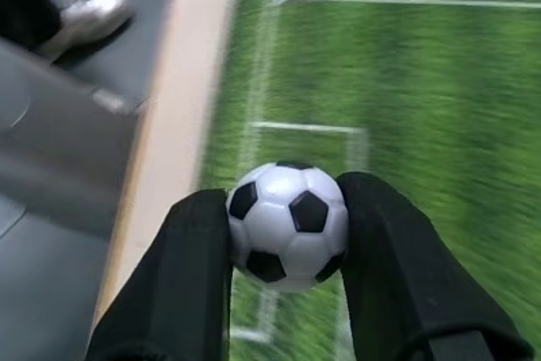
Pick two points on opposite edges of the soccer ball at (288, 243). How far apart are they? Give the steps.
Actual size ≈ 2.0 cm
Endpoints: (288, 165), (288, 290)
Size in pixels = 290 − 165 = 125 px
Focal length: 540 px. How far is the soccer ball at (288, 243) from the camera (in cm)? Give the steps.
Distance from the camera = focal length × actual size / size in pixels = 540 × 2.0 / 125 = 8.6 cm
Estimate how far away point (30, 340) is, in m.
0.788
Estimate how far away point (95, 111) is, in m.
0.378
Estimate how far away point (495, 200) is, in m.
0.133
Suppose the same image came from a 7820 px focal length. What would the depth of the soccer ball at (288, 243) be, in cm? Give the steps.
Distance from the camera = focal length × actual size / size in pixels = 7820 × 2.0 / 125 = 125.1 cm
